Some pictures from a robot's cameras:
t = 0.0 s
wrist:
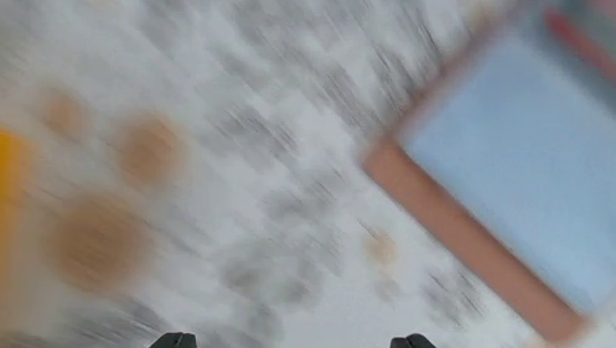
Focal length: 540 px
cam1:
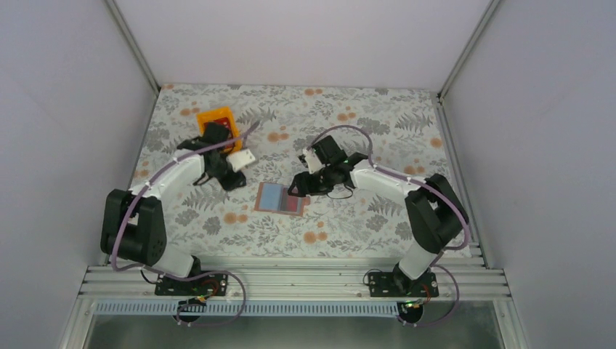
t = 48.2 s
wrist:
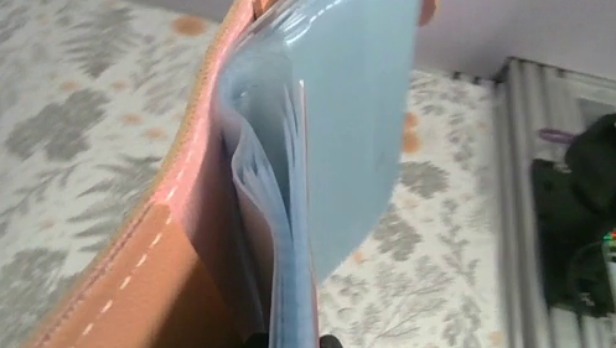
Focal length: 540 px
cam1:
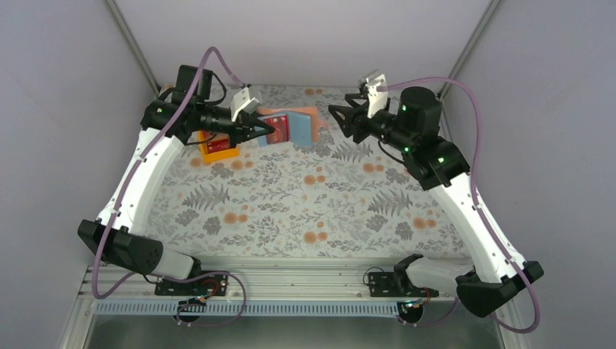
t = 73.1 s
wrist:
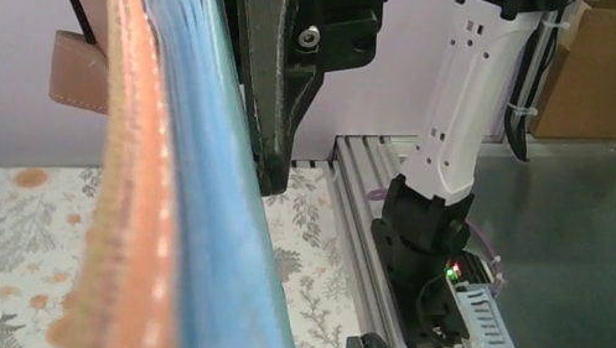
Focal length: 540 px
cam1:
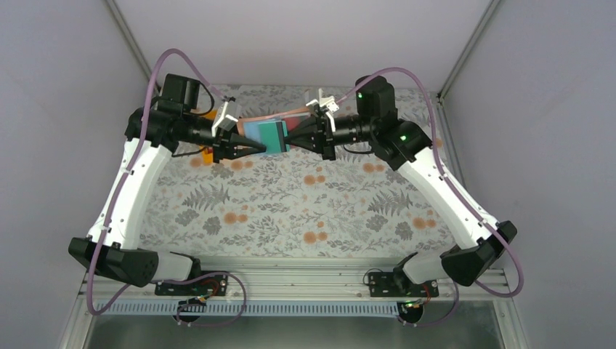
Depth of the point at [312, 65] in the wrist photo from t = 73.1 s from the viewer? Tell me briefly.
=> Estimated at 6.6 inches.
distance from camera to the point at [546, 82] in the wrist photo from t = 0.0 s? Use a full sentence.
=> The point at [546, 82] in the wrist photo from t = 0.0 s sits about 8.1 inches away.
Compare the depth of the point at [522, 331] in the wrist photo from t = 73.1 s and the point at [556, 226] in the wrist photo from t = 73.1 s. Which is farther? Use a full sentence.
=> The point at [556, 226] in the wrist photo from t = 73.1 s is more distant.
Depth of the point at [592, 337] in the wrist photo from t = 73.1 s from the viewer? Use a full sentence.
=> The camera is 24.0 inches from the point at [592, 337] in the wrist photo from t = 73.1 s.
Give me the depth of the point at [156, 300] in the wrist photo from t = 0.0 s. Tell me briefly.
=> I'd say 8.3 inches.
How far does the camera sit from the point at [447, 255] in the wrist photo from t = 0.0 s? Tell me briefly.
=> Looks like 8.2 inches.
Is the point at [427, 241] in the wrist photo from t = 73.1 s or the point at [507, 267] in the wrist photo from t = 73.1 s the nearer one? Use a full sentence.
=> It looks like the point at [427, 241] in the wrist photo from t = 73.1 s is nearer.
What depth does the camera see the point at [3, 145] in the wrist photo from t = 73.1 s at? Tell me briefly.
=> That's 32.6 inches.
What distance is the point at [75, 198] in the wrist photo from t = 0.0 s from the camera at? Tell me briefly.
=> 8.3 inches.
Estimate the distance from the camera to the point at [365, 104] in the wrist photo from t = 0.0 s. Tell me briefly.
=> Roughly 8.3 inches from the viewpoint.
